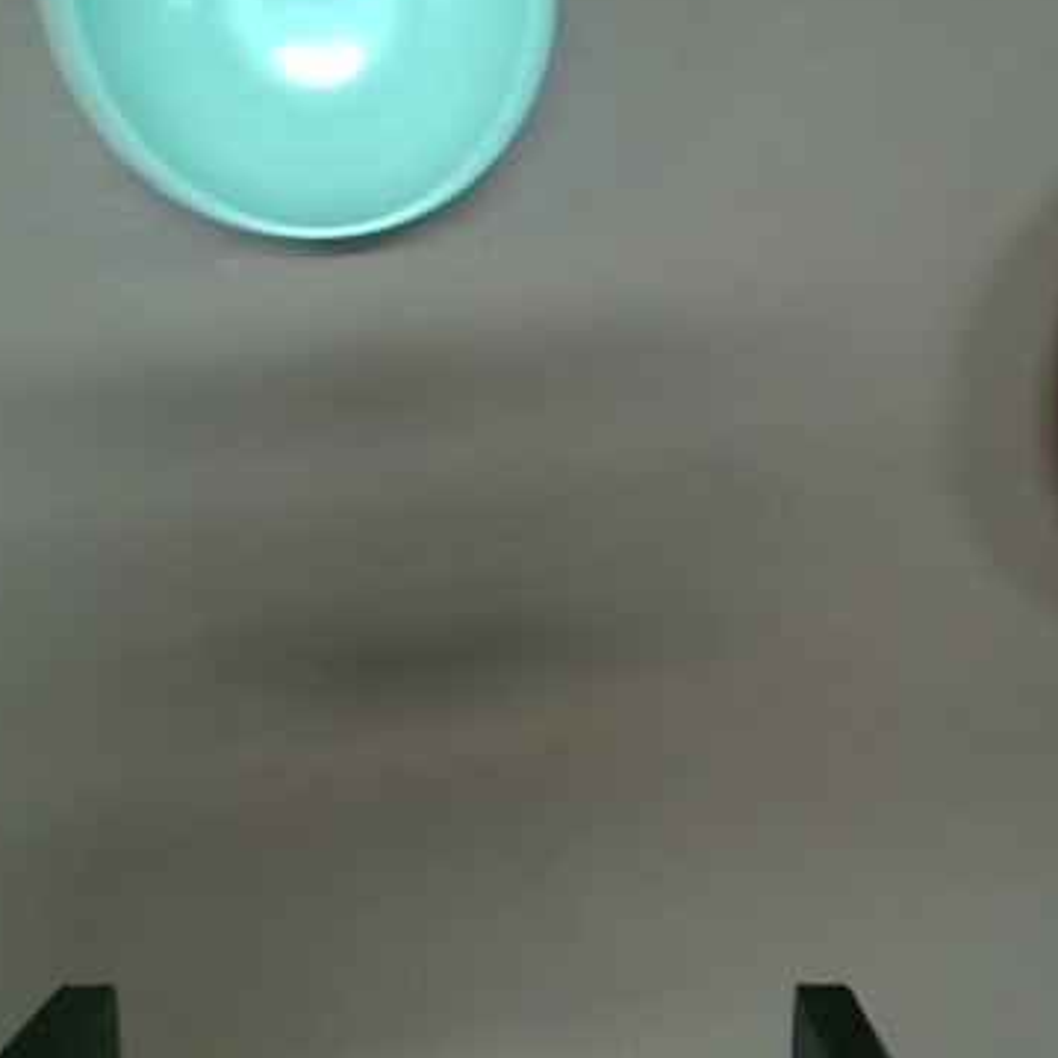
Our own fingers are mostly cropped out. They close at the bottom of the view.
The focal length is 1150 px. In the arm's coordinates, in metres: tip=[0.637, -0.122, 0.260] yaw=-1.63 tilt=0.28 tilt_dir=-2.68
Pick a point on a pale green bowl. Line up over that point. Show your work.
Pale green bowl: at (296, 30)
Going straight down, the gripper lands at: (396, 520)
Gap right in the picture ≈ -0.023 m
Gap up in the picture ≈ 0.160 m
Picture right, in the arm's axes = (cos(yaw), sin(yaw)) = (cos(-1.63), sin(-1.63)) = (-0.059, -0.998)
Picture up, in the arm's axes = (-sin(yaw), cos(yaw)) = (0.998, -0.059)
Move = gap right × picture right + gap up × picture up = -0.023 × (-0.059, -0.998) + 0.160 × (0.998, -0.059) = (0.161, 0.014) m
Target = tip + move = (0.637, -0.122) + (0.161, 0.014) = (0.798, -0.108) m
Length of the move = √(0.161² + 0.014²) = 0.162 m
Lined up before moving (within 0.02 m)? 0.162 ≥ 0.02, so no
